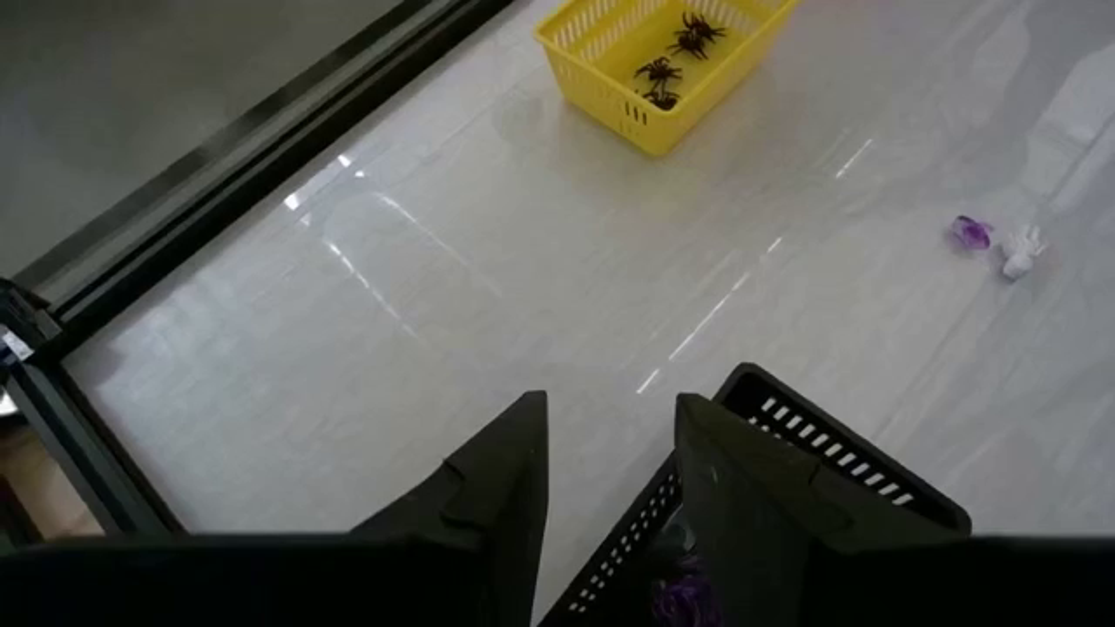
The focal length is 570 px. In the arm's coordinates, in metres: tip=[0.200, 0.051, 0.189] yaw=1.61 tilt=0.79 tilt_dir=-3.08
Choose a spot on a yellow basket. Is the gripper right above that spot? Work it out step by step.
Yellow basket: at (601, 35)
Where the gripper would land: (594, 521)
Gap right in the picture ≈ 0.014 m
Gap up in the picture ≈ 0.323 m
Picture right, in the arm's axes = (cos(yaw), sin(yaw)) = (cos(1.61), sin(1.61)) = (-0.039, 0.999)
Picture up, in the arm's axes = (-sin(yaw), cos(yaw)) = (-0.999, -0.039)
Move = gap right × picture right + gap up × picture up = 0.014 × (-0.039, 0.999) + 0.323 × (-0.999, -0.039) = (-0.323, 0.001) m
Target = tip + move = (0.200, 0.051) + (-0.323, 0.001) = (-0.123, 0.052) m
Length of the move = √((-0.323)² + 0.001²) = 0.323 m
Lined up (within 0.02 m)? 0.323 ≥ 0.02, so no
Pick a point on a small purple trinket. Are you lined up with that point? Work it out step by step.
Small purple trinket: at (973, 232)
Where the gripper would land: (594, 521)
Gap right in the picture ≈ 0.234 m
Gap up in the picture ≈ 0.162 m
Picture right, in the arm's axes = (cos(yaw), sin(yaw)) = (cos(1.61), sin(1.61)) = (-0.039, 0.999)
Picture up, in the arm's axes = (-sin(yaw), cos(yaw)) = (-0.999, -0.039)
Move = gap right × picture right + gap up × picture up = 0.234 × (-0.039, 0.999) + 0.162 × (-0.999, -0.039) = (-0.171, 0.227) m
Target = tip + move = (0.200, 0.051) + (-0.171, 0.227) = (0.029, 0.278) m
Length of the move = √((-0.171)² + 0.227²) = 0.284 m
Lined up (within 0.02 m)? 0.284 ≥ 0.02, so no
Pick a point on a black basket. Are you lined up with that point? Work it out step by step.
Black basket: at (760, 399)
Where the gripper would land: (594, 521)
Gap right in the picture ≈ 0.079 m
Gap up in the picture ≈ 0.050 m
Picture right, in the arm's axes = (cos(yaw), sin(yaw)) = (cos(1.61), sin(1.61)) = (-0.039, 0.999)
Picture up, in the arm's axes = (-sin(yaw), cos(yaw)) = (-0.999, -0.039)
Move = gap right × picture right + gap up × picture up = 0.079 × (-0.039, 0.999) + 0.050 × (-0.999, -0.039) = (-0.053, 0.077) m
Target = tip + move = (0.200, 0.051) + (-0.053, 0.077) = (0.147, 0.128) m
Length of the move = √((-0.053)² + 0.077²) = 0.093 m
Lined up (within 0.02 m)? 0.093 ≥ 0.02, so no
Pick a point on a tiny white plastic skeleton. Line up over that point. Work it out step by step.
Tiny white plastic skeleton: at (1023, 246)
Where the gripper would land: (594, 521)
Gap right in the picture ≈ 0.256 m
Gap up in the picture ≈ 0.148 m
Picture right, in the arm's axes = (cos(yaw), sin(yaw)) = (cos(1.61), sin(1.61)) = (-0.039, 0.999)
Picture up, in the arm's axes = (-sin(yaw), cos(yaw)) = (-0.999, -0.039)
Move = gap right × picture right + gap up × picture up = 0.256 × (-0.039, 0.999) + 0.148 × (-0.999, -0.039) = (-0.158, 0.250) m
Target = tip + move = (0.200, 0.051) + (-0.158, 0.250) = (0.042, 0.301) m
Length of the move = √((-0.158)² + 0.250²) = 0.296 m
Lined up already (within 0.02 m)? 0.296 ≥ 0.02, so no
